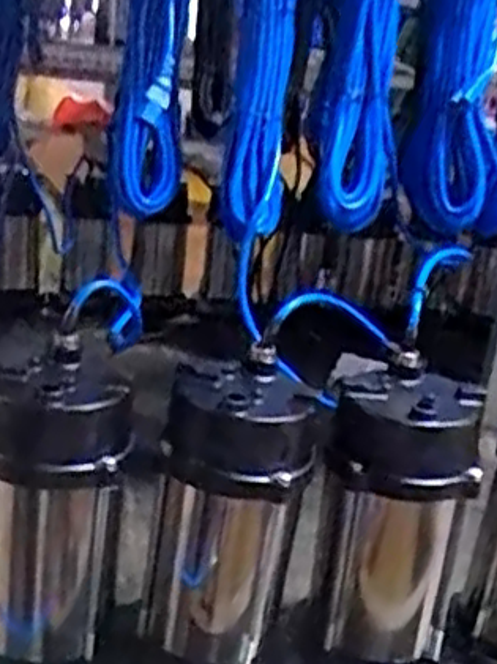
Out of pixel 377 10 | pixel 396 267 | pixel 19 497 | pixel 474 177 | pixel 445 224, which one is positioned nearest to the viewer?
pixel 19 497

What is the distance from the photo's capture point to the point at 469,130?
0.971 meters

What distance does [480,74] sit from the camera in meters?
0.913

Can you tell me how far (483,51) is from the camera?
89.8 cm

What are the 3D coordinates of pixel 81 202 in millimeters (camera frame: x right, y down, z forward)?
(-269, -207, 1554)

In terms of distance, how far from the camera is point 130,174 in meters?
0.981

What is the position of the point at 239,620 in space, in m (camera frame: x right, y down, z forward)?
(-0.008, 0.244, 0.796)

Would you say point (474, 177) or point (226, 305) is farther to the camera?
point (226, 305)

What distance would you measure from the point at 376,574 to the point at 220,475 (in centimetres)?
21.8

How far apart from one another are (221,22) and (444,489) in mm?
758

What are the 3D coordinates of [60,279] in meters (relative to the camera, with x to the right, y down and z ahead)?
(-0.316, -0.087, 1.617)

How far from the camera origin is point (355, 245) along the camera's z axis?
1.676 meters

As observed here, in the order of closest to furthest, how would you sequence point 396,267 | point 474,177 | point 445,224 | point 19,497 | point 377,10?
1. point 19,497
2. point 377,10
3. point 474,177
4. point 445,224
5. point 396,267

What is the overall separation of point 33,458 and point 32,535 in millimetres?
97

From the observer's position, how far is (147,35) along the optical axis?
35.79 inches

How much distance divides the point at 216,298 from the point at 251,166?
714 millimetres

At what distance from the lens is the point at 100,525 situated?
75.6 cm

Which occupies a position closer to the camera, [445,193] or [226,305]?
[445,193]

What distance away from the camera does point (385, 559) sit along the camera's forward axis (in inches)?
32.93

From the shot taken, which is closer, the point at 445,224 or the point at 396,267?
the point at 445,224

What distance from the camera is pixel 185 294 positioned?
1696 millimetres

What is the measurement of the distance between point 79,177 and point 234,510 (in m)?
0.938

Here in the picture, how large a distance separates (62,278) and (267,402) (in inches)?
37.43
